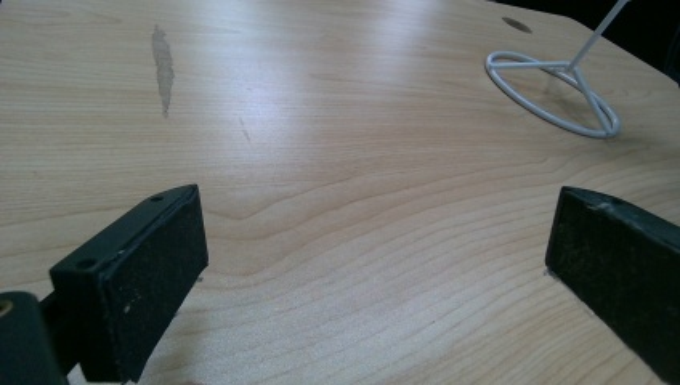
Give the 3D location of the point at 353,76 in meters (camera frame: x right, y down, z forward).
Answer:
(0.009, -0.081, 0.242)

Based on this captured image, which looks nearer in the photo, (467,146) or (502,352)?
(502,352)

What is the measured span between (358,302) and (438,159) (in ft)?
0.361

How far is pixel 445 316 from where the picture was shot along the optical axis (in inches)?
5.25

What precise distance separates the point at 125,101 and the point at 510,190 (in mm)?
210

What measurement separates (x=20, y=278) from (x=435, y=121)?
8.59 inches

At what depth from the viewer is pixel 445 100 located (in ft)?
0.851

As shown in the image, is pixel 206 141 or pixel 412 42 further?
pixel 412 42

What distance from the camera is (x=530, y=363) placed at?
0.427 ft

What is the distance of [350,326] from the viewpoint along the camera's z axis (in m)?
0.120

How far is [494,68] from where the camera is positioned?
0.324 meters

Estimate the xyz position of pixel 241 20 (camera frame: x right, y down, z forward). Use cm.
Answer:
(-7.2, -12.5, 25.2)

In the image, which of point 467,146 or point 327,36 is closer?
point 467,146

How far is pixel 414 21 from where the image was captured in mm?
363

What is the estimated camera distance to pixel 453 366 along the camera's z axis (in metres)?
0.120

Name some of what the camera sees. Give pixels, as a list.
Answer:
- base ring (554, 92)

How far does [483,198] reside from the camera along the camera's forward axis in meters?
0.191
